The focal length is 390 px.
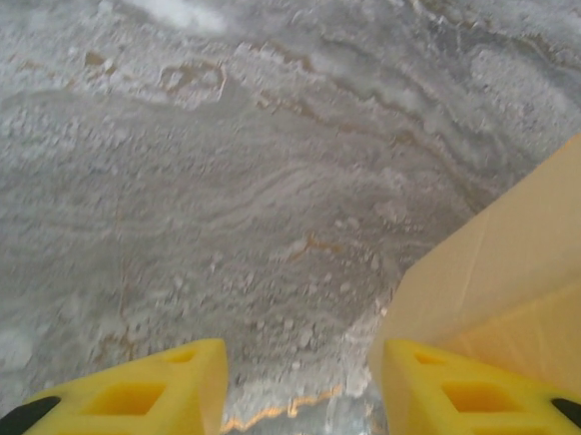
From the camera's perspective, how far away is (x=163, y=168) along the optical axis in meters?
0.123

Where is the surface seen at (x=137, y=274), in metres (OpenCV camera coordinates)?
(-0.045, 0.017, 0.115)

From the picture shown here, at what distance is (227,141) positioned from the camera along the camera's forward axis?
0.434 feet

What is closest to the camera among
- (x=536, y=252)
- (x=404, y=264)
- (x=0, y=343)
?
(x=536, y=252)

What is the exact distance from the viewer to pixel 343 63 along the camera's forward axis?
0.514 feet

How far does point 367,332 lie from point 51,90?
0.420ft

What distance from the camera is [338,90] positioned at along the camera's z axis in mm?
154

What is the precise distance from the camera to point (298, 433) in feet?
0.411

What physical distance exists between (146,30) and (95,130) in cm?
3.9

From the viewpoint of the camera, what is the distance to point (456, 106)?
17.7cm

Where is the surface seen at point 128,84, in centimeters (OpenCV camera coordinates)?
(-5.1, -4.2, 12.3)

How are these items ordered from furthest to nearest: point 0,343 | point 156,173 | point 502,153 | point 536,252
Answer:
point 502,153 → point 156,173 → point 0,343 → point 536,252

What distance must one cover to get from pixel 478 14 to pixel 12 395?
9.54 inches

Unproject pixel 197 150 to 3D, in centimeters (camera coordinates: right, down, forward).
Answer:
(-3.0, -2.2, 12.8)

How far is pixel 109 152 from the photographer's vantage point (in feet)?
0.386

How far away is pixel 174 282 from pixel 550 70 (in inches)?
8.86

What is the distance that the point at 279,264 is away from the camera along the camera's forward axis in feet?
0.433

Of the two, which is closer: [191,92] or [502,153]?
[191,92]

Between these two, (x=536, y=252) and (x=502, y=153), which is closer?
(x=536, y=252)

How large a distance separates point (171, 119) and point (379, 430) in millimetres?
127

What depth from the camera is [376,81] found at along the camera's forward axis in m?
0.162

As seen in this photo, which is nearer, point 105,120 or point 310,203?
point 105,120
